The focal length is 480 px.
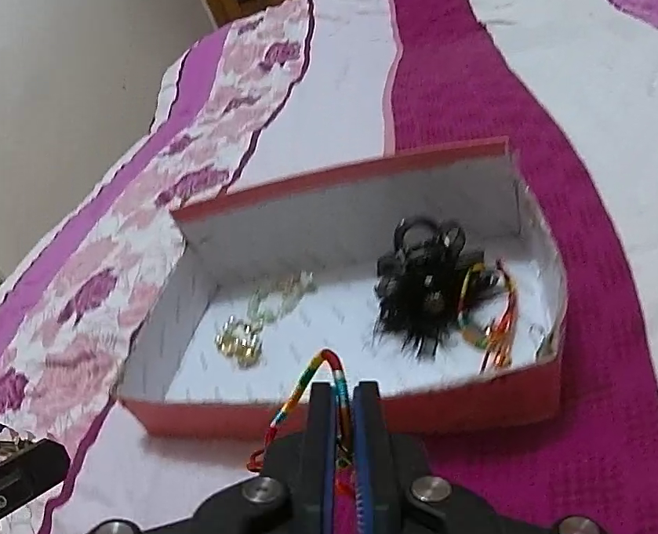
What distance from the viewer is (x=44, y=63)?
5.761 ft

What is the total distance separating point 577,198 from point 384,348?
19.3cm

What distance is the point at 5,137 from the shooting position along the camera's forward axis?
1.572m

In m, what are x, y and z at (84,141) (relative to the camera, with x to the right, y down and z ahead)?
(-1.132, -0.582, 1.971)

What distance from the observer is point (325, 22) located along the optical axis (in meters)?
1.063

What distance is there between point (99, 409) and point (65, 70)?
6.907 ft

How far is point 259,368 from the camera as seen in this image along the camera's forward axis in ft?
1.084

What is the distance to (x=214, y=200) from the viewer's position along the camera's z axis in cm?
36.8

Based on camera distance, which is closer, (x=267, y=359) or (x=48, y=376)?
(x=267, y=359)

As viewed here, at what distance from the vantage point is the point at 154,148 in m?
0.944

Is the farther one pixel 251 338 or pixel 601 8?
pixel 601 8

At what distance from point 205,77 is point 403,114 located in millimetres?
755

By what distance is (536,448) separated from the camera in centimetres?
21.4

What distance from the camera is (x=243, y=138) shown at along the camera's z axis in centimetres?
73.6

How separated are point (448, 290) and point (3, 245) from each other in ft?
6.007

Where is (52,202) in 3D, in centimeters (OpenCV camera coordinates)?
(-116.8, -27.5, 178.8)

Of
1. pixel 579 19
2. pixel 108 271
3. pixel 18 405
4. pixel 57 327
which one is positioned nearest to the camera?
pixel 18 405

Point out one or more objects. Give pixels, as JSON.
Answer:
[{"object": "multicoloured braided cord", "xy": [314, 365]}]
